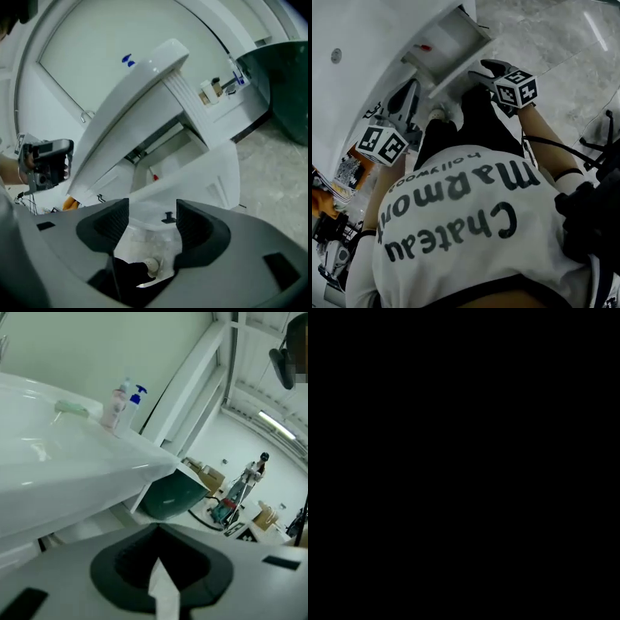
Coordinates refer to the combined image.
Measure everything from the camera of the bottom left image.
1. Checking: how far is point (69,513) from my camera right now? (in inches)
3.9 inches
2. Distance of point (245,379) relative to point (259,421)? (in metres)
1.576 metres
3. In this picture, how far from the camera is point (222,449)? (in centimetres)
354.1 centimetres
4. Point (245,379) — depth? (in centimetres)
184.6 centimetres
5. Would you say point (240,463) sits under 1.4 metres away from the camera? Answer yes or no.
No
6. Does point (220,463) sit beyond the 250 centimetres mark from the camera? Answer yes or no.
Yes
